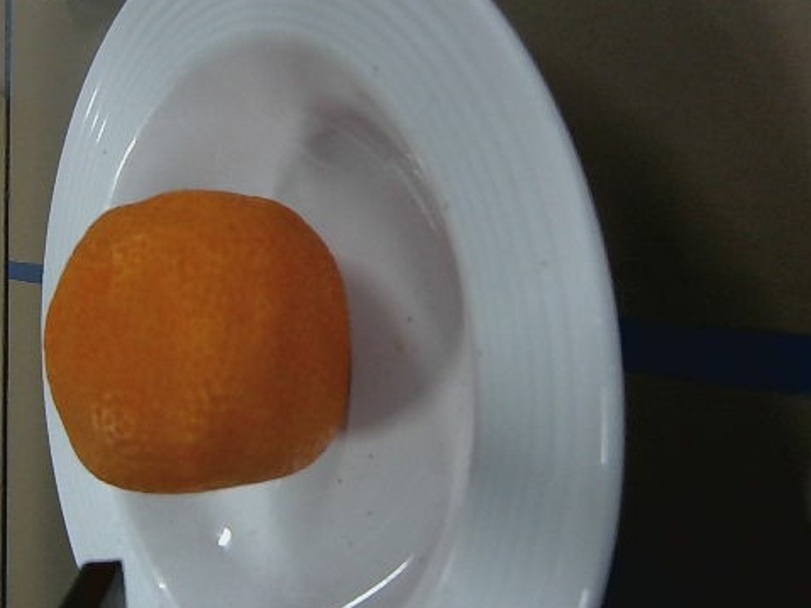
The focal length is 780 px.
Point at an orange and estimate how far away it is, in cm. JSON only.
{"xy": [200, 353], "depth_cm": 15.6}
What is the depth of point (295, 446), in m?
0.17
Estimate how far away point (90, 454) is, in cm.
16.9
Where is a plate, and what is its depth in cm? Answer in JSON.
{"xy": [305, 56], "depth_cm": 17.9}
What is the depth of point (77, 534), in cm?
26.4
